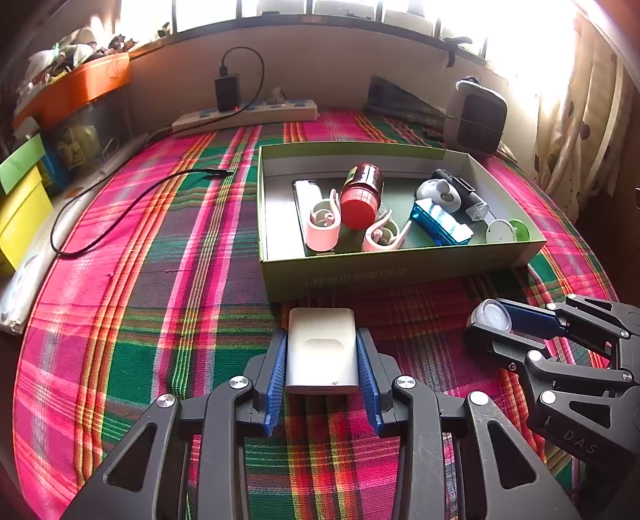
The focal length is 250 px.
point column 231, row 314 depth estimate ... 0.135 meters
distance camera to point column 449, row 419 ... 0.062 meters
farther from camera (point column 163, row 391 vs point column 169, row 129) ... Point column 169, row 129
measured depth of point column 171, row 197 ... 0.208 meters
